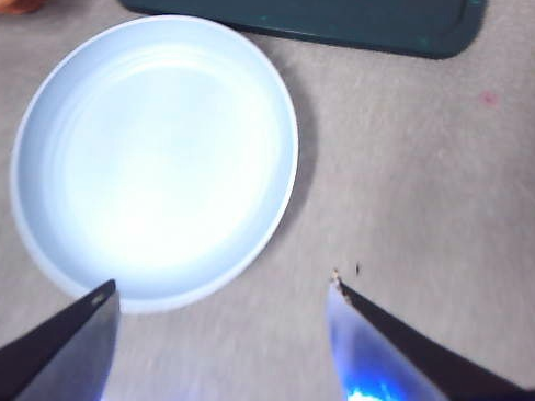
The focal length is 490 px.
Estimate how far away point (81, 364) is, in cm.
10.1
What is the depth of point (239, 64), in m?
0.35
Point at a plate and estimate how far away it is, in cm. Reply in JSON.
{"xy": [155, 150], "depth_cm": 35.2}
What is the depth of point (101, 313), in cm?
11.0
